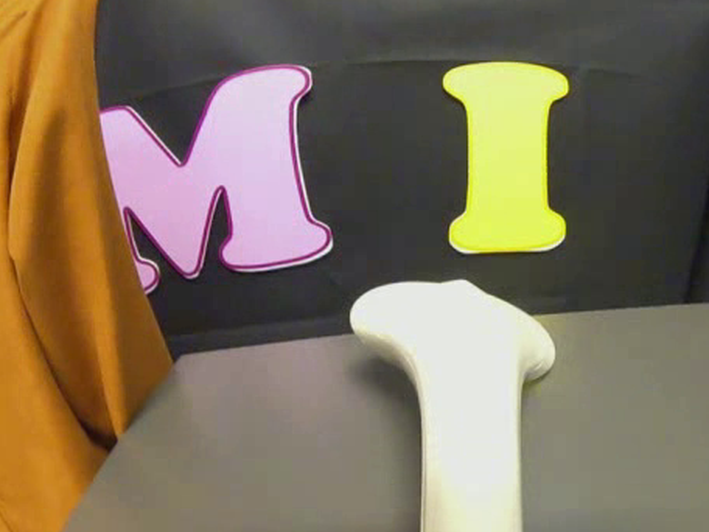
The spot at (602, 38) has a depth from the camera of 60.6 centimetres.
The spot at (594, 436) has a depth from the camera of 20.4 centimetres.
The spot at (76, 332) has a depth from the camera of 27.5 centimetres.
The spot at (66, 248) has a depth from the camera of 26.5 centimetres.
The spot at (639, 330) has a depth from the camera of 29.9 centimetres.
